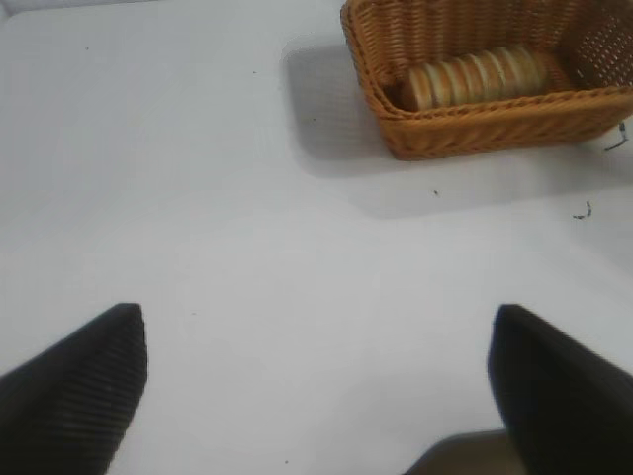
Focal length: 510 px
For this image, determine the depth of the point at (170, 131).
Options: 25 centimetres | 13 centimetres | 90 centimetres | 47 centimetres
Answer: 47 centimetres
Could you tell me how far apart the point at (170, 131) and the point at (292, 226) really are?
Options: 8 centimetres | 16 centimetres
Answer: 16 centimetres
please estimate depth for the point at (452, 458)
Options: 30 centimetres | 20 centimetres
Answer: 30 centimetres
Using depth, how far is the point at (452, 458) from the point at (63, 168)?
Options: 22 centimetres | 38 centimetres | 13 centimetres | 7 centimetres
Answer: 38 centimetres
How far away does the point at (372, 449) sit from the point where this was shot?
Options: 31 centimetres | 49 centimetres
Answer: 31 centimetres
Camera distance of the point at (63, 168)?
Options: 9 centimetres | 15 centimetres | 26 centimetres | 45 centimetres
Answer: 45 centimetres
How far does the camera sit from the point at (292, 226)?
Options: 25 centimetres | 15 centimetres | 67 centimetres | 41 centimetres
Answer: 41 centimetres
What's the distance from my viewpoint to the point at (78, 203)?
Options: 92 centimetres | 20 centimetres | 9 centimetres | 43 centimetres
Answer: 43 centimetres
